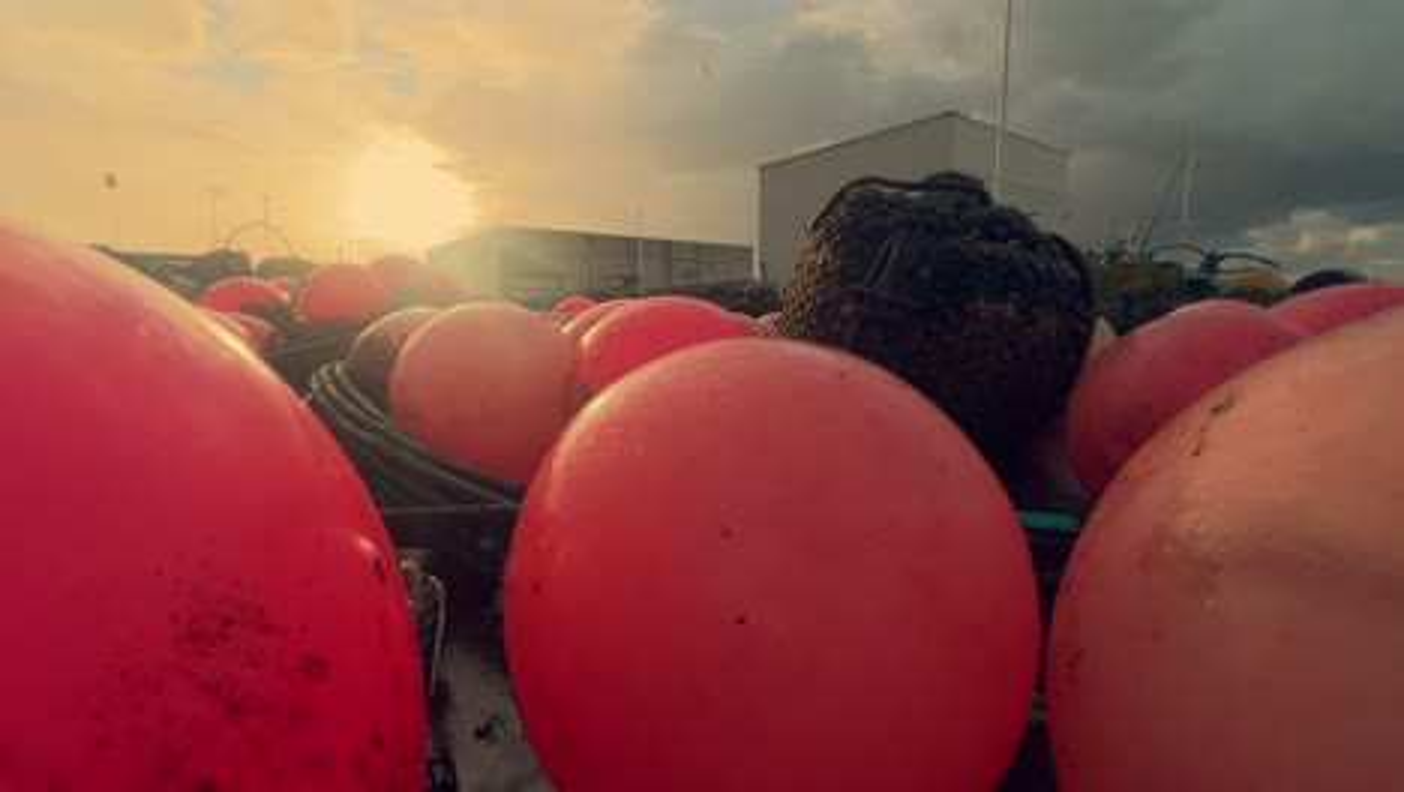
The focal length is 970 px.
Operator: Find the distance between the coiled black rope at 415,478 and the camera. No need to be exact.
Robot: 194 centimeters
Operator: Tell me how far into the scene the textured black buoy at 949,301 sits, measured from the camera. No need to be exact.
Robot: 185 centimeters
